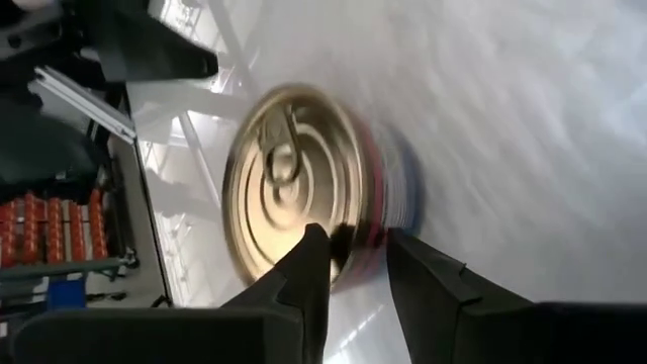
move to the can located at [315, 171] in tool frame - 2cm left, 2cm up, 2cm forward.
